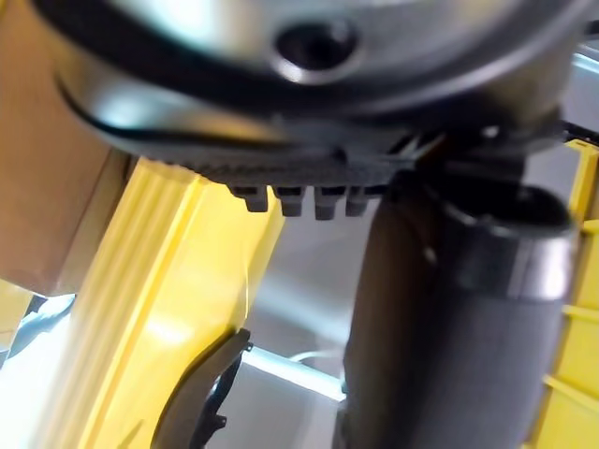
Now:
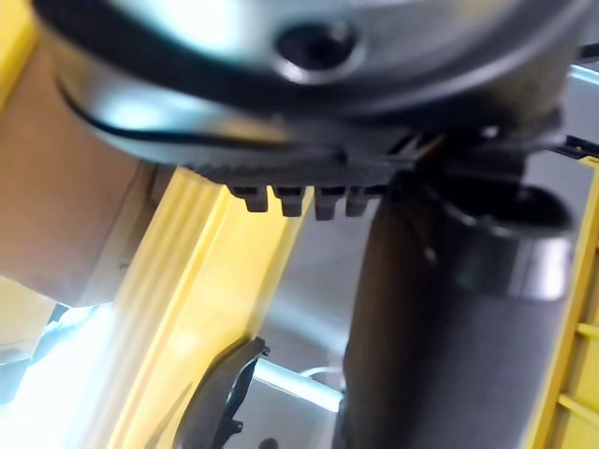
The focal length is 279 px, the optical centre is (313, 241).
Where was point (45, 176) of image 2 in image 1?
[12, 159]
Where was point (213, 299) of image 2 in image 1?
[192, 290]
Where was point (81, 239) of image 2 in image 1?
[53, 227]
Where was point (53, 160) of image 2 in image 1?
[20, 142]
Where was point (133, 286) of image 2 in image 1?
[99, 278]
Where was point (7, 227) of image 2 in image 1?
out of view
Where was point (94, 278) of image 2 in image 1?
[69, 267]
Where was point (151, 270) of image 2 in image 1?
[118, 261]
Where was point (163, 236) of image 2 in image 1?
[130, 224]
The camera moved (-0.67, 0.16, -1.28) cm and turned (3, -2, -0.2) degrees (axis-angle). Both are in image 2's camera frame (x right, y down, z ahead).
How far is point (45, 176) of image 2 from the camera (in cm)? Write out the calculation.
Match in image 1: (12, 159)
Lens distortion: too large to triangulate
Estimated depth ≈ 44.5 cm
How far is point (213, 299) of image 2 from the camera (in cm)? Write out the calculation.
Match in image 1: (192, 290)
Lens distortion: small
With the camera's turn undone = (192, 290) rotated by (-3, 2, 0.2) degrees = (202, 304)
Shift in x = 202 - 213 = -11 px
Pixels from centre = 202 - 313 = -111 px
Depth = (focal length × move right - pixels from centre × move ahead) / shift = (279 × (-0.67) - (-111) × (-1.28)) / (-11) = (-186.93 - 142.08) / (-11) = -329.01 / (-11) = 29.9 cm
